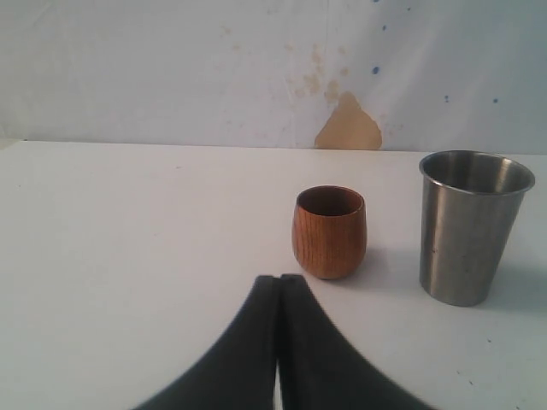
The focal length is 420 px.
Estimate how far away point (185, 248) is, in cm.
47.4
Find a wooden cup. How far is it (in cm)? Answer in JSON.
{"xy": [329, 222], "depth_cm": 39.2}
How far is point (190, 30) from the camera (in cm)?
64.3
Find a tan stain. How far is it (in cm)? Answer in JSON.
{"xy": [350, 128], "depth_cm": 68.3}
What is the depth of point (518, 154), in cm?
66.5
